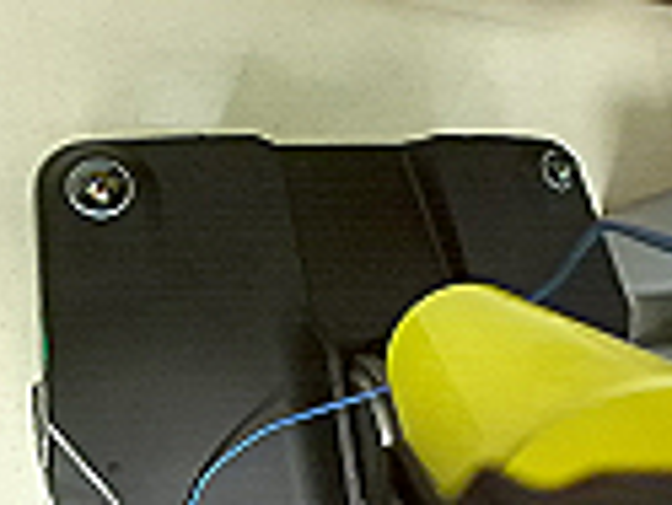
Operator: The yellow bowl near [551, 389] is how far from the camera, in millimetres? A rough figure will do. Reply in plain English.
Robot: Seen from the camera, the yellow bowl near [551, 389] lies at a depth of 191 mm.
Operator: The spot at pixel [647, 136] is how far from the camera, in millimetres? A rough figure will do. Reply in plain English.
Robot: Seen from the camera, the spot at pixel [647, 136] lies at a depth of 1176 mm.
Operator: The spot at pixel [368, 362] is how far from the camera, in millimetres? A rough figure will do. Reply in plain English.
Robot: Seen from the camera, the spot at pixel [368, 362] lies at a depth of 387 mm.
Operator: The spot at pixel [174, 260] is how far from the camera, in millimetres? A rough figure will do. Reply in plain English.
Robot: Seen from the camera, the spot at pixel [174, 260] lies at a depth of 433 mm.
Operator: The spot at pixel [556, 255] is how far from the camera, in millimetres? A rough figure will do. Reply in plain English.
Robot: Seen from the camera, the spot at pixel [556, 255] lies at a depth of 595 mm.
